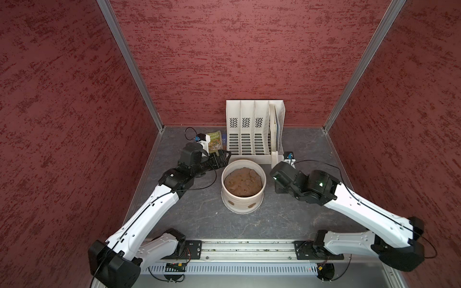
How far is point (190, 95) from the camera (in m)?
1.07
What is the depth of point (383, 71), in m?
0.80
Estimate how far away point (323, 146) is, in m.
1.15
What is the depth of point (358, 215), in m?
0.42
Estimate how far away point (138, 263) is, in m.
0.45
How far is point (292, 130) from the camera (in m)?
1.22
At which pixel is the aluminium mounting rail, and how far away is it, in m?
(217, 252), 0.762 m
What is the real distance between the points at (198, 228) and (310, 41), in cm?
103.7
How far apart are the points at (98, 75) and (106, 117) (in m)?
0.17
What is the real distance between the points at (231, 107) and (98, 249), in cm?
82.9
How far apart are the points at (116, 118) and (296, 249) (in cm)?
100.7
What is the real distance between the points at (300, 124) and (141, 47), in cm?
107.9
